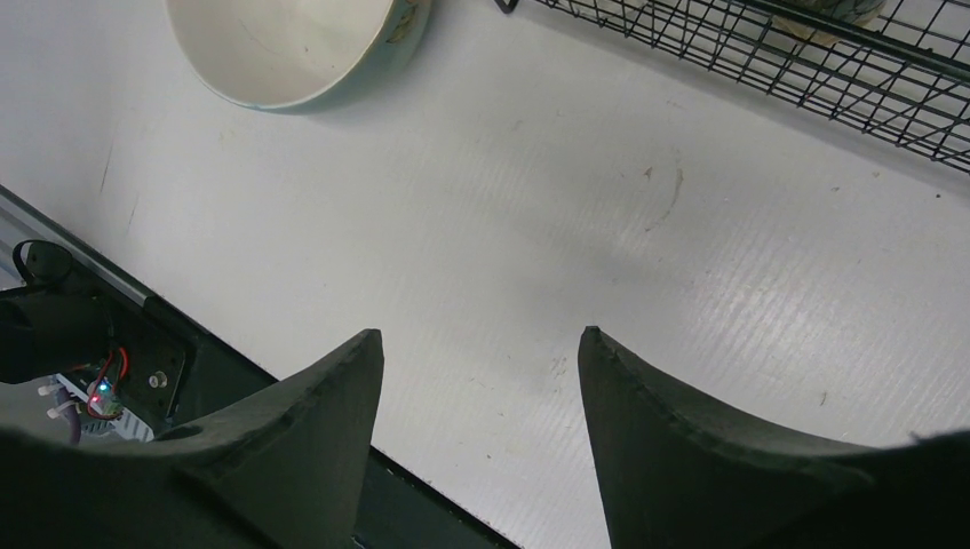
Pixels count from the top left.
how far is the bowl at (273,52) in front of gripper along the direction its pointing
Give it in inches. 9.5 in or so.
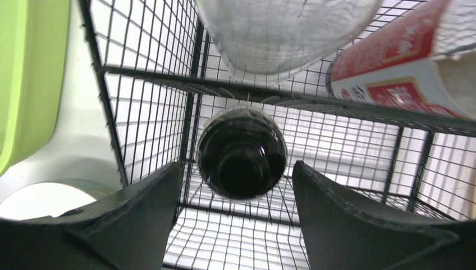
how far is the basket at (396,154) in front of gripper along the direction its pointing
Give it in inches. 3.4 in or so.
